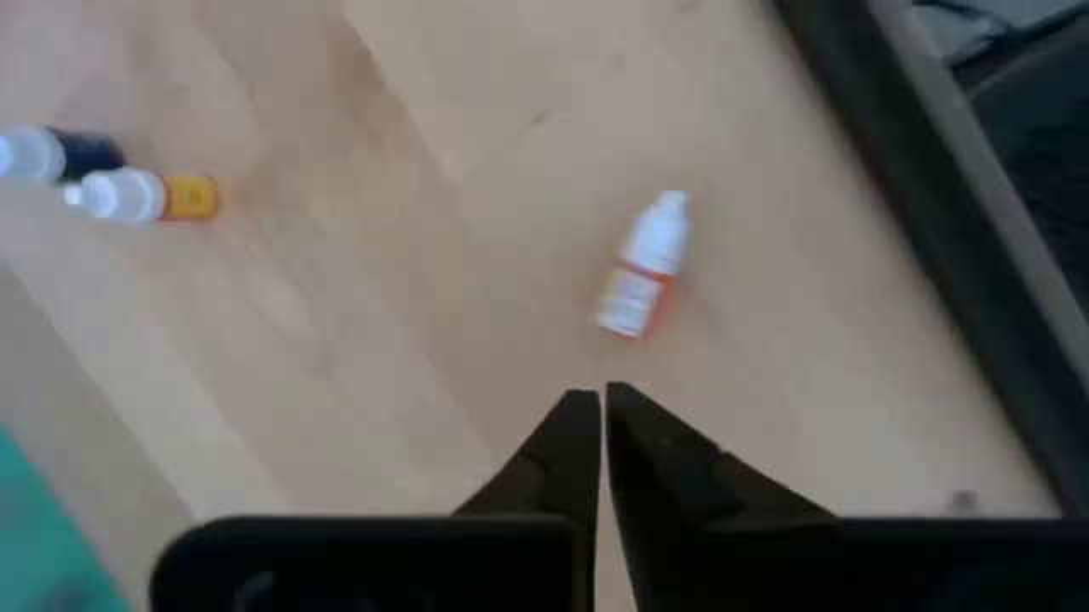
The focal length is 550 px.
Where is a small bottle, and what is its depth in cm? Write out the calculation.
Pixel: (652, 254)
Endpoints: (616, 332), (682, 192)
Span in pixels = √((682 − 616)² + (332 − 192)²) = 155 px
True span ≈ 4.9 cm
Depth = focal length × true span ÷ span in pixels = 550 × 4.9 ÷ 155 = 17.4 cm
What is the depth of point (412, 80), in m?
0.18
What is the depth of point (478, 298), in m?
0.19
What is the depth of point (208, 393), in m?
0.22
